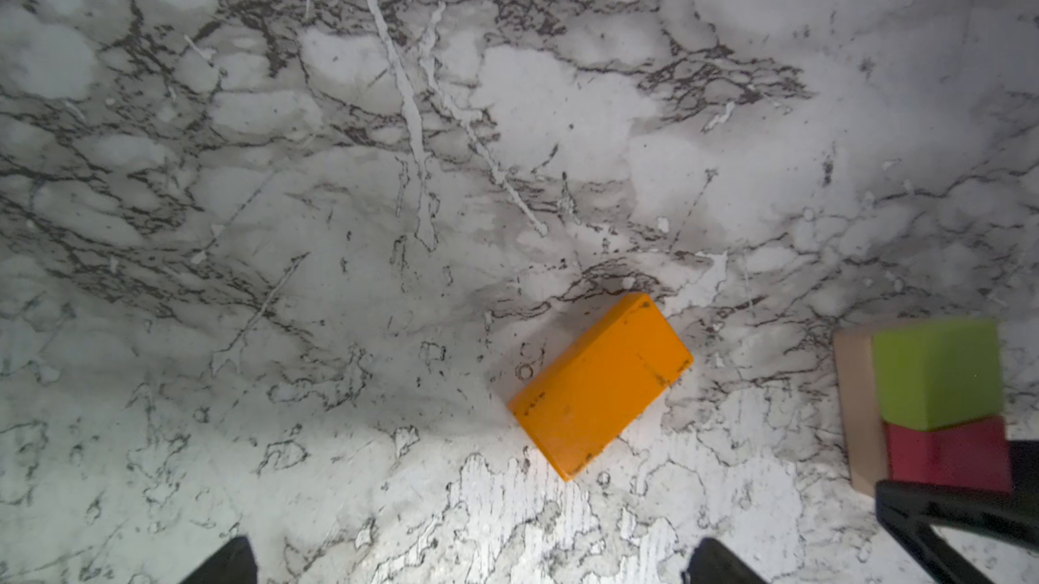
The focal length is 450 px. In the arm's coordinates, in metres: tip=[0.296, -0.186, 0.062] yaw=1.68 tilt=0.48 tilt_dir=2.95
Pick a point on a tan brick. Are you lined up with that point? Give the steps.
Tan brick: pixel (856, 411)
Going straight down, the gripper lands at: (441, 467)
Error right in the picture: about 0.154 m
Error up in the picture: about 0.014 m
Picture right, in the arm's axes = (cos(yaw), sin(yaw)) = (cos(1.68), sin(1.68)) = (-0.109, 0.994)
Picture up, in the arm's axes = (-sin(yaw), cos(yaw)) = (-0.994, -0.109)
Move = error right * picture right + error up * picture up = 0.154 * (-0.109, 0.994) + 0.014 * (-0.994, -0.109) = (-0.031, 0.152) m
New position = tip + move = (0.296, -0.186) + (-0.031, 0.152) = (0.265, -0.034) m
Length of the move = sqrt((-0.031)^2 + 0.152^2) = 0.155 m
Lined up (within 0.02 m)? 0.155 >= 0.02, so no
